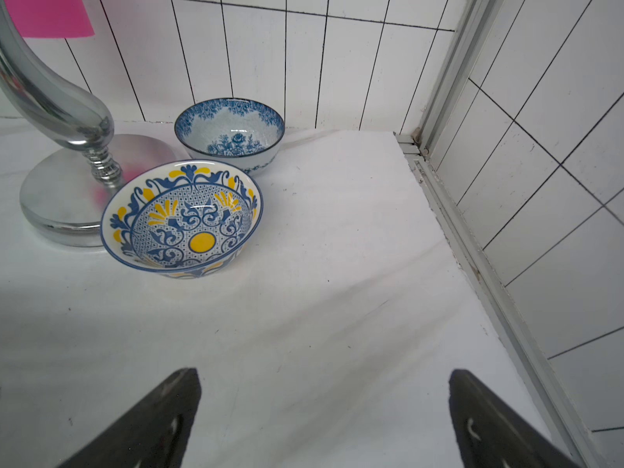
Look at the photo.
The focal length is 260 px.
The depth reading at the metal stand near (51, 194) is 26.5 cm.
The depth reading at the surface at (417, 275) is 27.1 cm.
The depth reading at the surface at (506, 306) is 28.4 cm.
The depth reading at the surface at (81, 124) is 22.8 cm.
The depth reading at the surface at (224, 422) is 18.1 cm.
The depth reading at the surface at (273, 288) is 24.6 cm.
